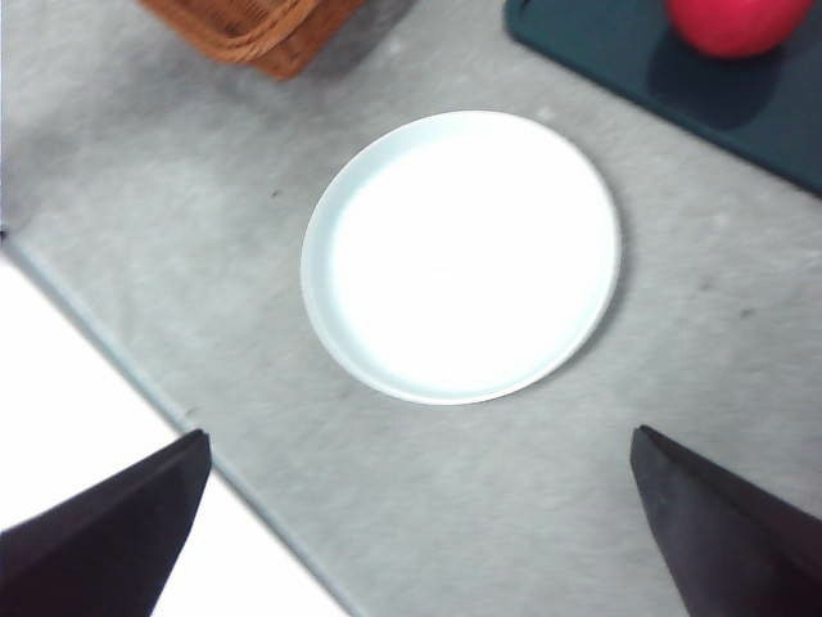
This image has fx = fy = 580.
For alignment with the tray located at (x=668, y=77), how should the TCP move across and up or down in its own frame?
right: 15.1 centimetres; up: 7.4 centimetres
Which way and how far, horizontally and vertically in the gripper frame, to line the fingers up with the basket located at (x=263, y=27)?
left: 10.1 centimetres; up: 10.4 centimetres
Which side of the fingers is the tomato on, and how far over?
right: 17.1 centimetres
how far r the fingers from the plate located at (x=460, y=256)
23.9 centimetres
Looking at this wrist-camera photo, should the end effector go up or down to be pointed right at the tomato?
up
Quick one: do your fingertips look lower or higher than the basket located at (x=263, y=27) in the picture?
lower
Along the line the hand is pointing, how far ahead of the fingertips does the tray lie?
27.9 centimetres
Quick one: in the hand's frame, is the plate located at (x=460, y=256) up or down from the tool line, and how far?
down: 2.7 centimetres
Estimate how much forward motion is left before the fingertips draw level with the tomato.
24.4 centimetres
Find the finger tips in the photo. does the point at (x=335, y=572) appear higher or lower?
lower
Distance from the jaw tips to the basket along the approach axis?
30.9 centimetres
